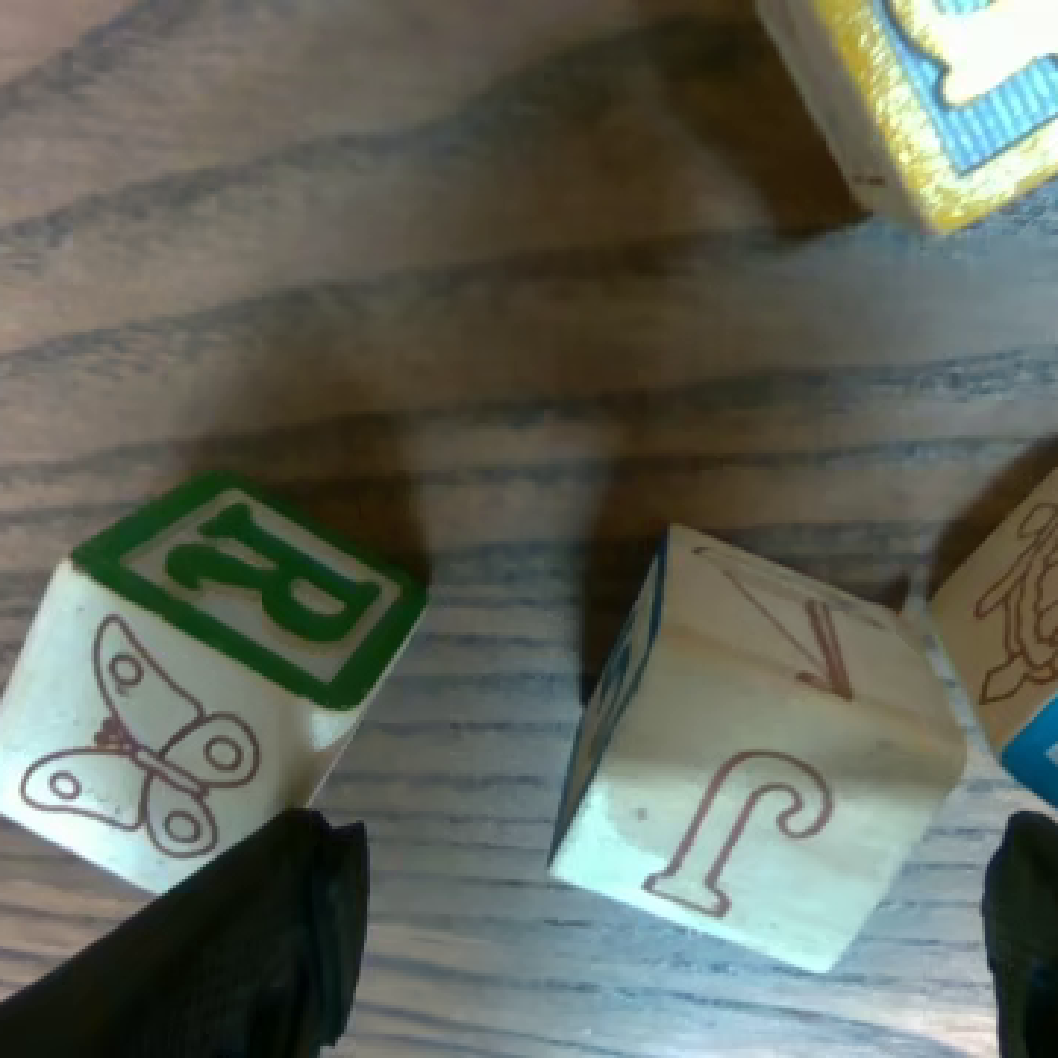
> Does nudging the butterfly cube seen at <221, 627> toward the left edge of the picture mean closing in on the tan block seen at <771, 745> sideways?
No
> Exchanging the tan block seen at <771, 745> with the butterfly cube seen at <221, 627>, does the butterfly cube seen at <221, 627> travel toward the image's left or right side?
Right
